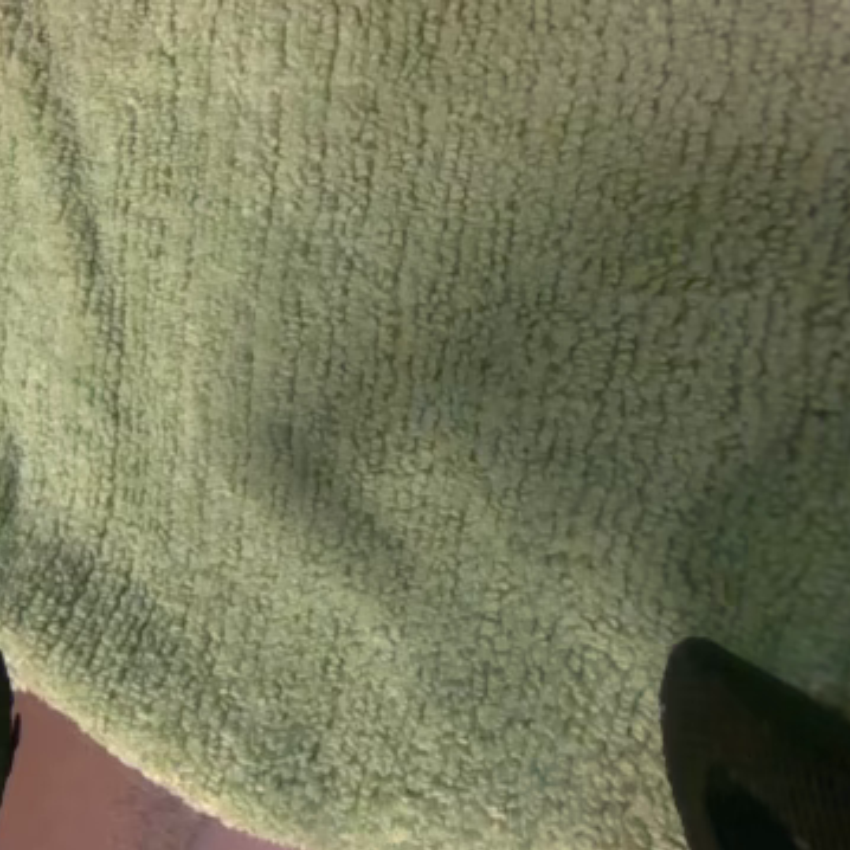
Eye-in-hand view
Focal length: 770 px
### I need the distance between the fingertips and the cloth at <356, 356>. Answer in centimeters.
4.8cm

